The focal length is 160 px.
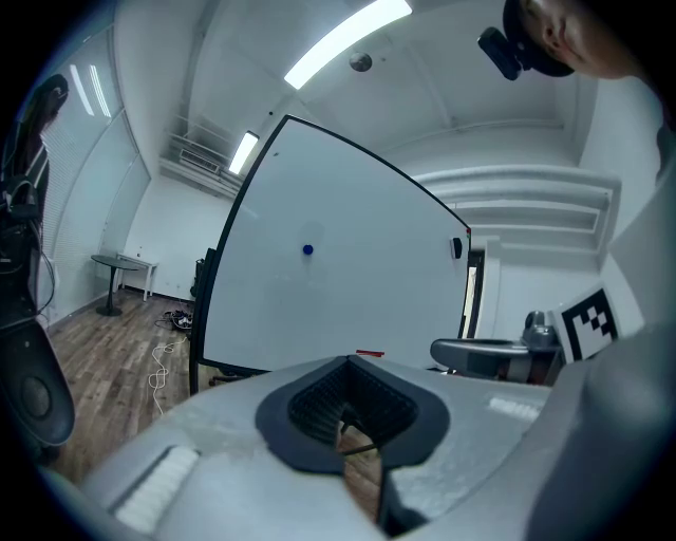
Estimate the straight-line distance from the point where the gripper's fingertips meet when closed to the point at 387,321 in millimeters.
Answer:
514

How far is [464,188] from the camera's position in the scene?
902 millimetres

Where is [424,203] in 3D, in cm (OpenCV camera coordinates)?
(39.3, -33.0, 68.3)

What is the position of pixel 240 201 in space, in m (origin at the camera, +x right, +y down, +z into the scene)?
(-0.298, -0.206, 0.395)

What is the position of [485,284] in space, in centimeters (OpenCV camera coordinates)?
(107.6, 9.9, 95.8)

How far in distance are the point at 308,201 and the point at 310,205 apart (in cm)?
1.5

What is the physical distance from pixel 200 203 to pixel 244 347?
4638 mm

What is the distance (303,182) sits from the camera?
47.0 centimetres

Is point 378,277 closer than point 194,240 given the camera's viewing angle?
Yes

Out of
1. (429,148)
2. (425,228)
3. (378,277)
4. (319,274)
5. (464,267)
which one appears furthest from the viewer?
(429,148)

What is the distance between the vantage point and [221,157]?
102.70 inches

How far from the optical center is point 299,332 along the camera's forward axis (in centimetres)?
45.5

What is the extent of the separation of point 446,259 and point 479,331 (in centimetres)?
71.2

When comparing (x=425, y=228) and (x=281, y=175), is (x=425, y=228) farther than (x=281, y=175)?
Yes

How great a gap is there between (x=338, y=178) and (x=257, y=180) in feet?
0.897

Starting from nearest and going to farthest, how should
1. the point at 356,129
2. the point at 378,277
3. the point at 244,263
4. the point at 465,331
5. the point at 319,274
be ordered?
the point at 244,263, the point at 319,274, the point at 378,277, the point at 465,331, the point at 356,129

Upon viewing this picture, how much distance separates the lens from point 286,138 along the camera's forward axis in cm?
44.6

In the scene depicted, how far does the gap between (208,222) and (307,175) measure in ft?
13.903

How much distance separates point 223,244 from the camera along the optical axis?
377mm

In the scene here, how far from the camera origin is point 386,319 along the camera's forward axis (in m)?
0.575

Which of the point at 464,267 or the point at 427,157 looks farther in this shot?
the point at 427,157

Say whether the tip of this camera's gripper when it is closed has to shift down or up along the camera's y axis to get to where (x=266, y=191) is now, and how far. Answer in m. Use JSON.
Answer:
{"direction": "up", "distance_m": 0.296}

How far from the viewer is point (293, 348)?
44.4 centimetres

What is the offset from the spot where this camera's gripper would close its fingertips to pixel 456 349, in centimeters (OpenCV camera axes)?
(10.4, 2.3, 1.7)

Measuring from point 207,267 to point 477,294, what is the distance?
1738mm

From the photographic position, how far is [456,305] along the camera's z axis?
0.768 meters

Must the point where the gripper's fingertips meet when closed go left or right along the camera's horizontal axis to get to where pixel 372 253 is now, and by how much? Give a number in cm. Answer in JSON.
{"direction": "right", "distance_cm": 9.9}
